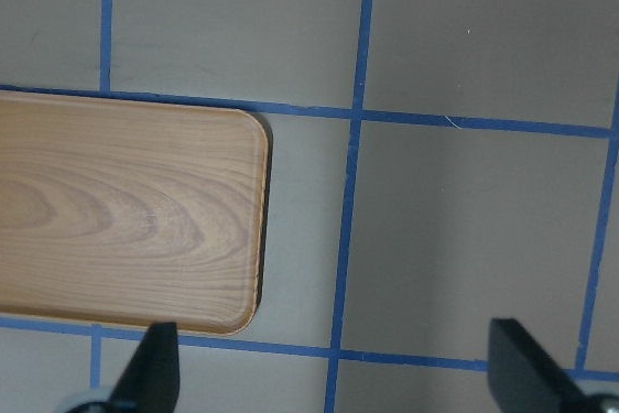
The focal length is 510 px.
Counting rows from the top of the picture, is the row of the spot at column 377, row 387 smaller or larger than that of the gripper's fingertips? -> The row number is larger for the spot at column 377, row 387.
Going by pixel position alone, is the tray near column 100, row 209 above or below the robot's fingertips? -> The tray near column 100, row 209 appears above the robot's fingertips in the picture.
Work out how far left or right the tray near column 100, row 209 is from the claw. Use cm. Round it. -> 20 centimeters to the left, more or less.
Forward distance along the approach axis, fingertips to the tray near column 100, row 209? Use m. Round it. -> Approximately 0.34 meters.
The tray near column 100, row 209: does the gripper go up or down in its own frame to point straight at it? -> Go down.
